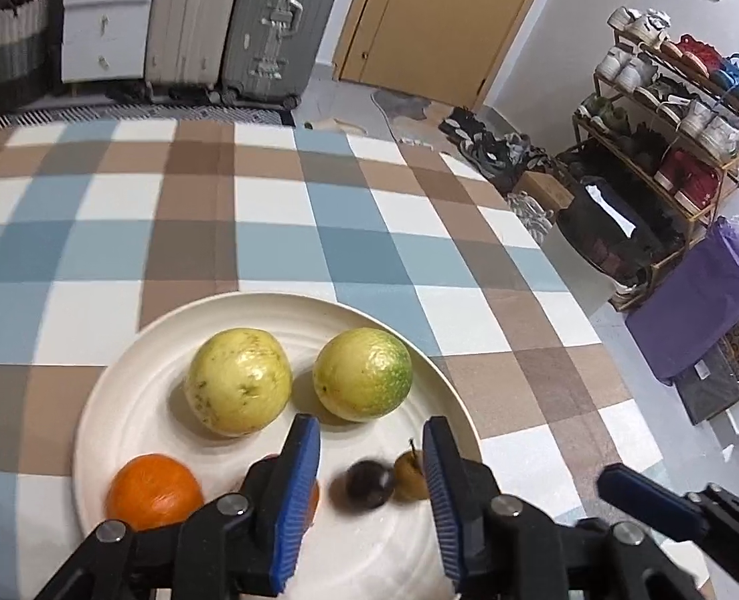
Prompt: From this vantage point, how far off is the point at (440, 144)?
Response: About 172.6 cm.

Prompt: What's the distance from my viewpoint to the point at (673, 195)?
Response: About 105.8 cm.

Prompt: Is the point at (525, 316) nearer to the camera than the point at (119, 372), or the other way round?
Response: The point at (119, 372).

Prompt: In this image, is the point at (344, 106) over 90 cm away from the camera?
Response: Yes.

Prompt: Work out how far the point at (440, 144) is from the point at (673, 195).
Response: About 101.5 cm.

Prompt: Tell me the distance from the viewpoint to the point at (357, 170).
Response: About 41.4 cm.

